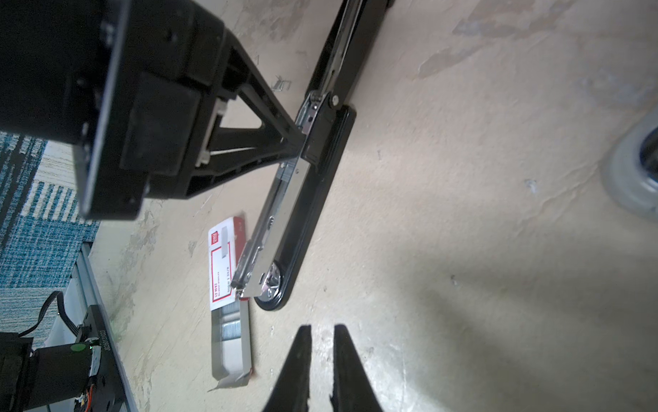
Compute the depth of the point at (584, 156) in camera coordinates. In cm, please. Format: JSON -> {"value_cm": 10.5}
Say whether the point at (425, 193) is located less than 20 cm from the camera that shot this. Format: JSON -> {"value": true}
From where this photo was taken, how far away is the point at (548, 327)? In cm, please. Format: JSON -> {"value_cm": 10.0}
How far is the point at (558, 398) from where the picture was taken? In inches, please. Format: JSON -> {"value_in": 3.7}
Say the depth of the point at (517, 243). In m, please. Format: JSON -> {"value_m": 0.111}
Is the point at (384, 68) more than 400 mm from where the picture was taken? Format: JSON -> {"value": false}
